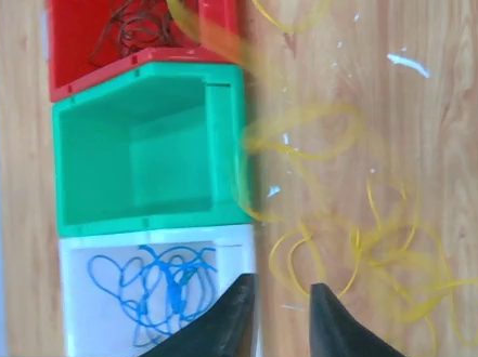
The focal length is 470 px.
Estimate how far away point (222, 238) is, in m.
0.346
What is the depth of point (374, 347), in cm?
9.1
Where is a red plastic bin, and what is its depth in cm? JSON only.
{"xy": [79, 30], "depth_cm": 43.2}
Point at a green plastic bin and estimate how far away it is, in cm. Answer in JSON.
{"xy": [146, 130], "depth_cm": 45.8}
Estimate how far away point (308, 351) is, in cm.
36.1
